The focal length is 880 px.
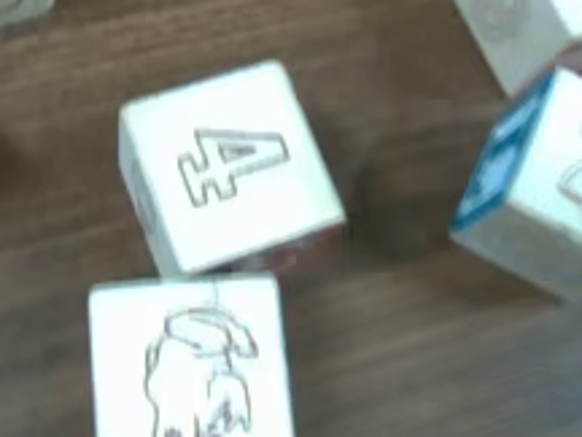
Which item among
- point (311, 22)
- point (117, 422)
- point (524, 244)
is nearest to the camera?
point (117, 422)

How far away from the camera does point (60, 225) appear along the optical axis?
16.7 centimetres

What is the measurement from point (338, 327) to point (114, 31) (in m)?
0.075

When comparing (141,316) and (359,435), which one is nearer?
(141,316)

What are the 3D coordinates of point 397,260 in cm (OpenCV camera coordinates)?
(2.2, 0.9, 17.8)

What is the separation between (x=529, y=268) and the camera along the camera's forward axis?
17.6 cm

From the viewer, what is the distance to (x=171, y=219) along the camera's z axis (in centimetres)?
14.0

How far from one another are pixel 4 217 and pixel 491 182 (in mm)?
92

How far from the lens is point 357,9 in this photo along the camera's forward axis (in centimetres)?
19.2

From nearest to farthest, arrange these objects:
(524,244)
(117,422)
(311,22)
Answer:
1. (117,422)
2. (524,244)
3. (311,22)

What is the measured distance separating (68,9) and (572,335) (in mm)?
123

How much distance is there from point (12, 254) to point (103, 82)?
0.039 metres

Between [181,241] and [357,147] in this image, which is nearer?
[181,241]

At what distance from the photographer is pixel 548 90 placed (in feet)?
0.526

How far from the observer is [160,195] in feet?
0.463

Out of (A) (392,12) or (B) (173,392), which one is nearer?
(B) (173,392)

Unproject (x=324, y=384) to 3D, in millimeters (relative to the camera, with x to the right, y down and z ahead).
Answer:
(6, 32, 168)

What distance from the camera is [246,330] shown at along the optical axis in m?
0.137

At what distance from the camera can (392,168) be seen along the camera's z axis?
183 millimetres

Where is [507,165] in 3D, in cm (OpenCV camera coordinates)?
(4.0, -1.0, 16.1)

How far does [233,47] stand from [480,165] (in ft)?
0.187

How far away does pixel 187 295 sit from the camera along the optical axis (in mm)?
136

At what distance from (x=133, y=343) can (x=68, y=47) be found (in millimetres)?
72
